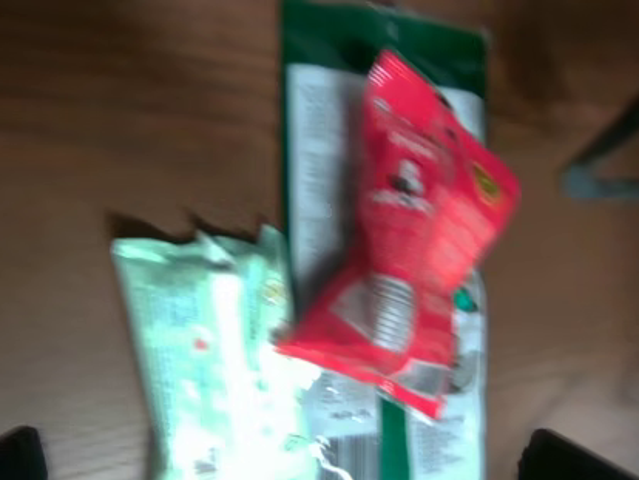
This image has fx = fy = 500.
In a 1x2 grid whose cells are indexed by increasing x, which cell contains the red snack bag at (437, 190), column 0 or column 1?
column 1
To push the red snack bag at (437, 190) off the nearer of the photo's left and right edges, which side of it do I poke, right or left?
left
